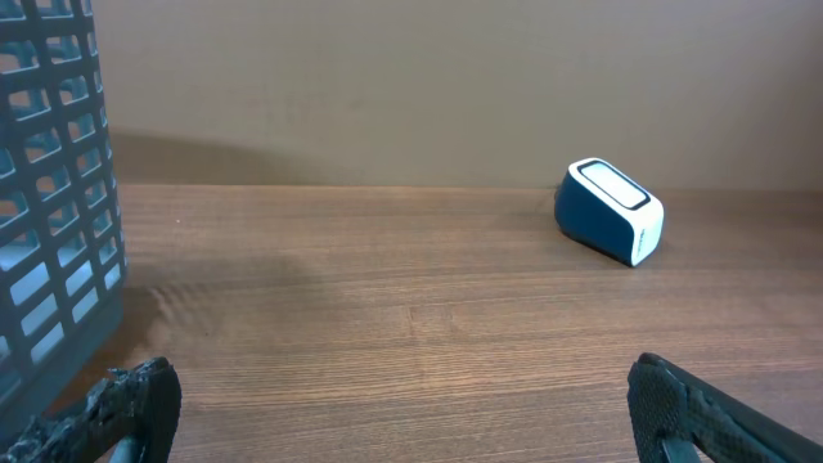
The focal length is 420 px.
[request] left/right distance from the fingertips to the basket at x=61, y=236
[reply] About 9 in to the left.
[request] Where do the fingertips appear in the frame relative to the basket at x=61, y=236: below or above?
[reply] The fingertips appear below the basket at x=61, y=236 in the frame.
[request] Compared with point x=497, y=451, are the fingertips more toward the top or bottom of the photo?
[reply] The fingertips are closer to the top edge than point x=497, y=451.
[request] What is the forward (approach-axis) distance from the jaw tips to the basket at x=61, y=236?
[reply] It's 6 in.
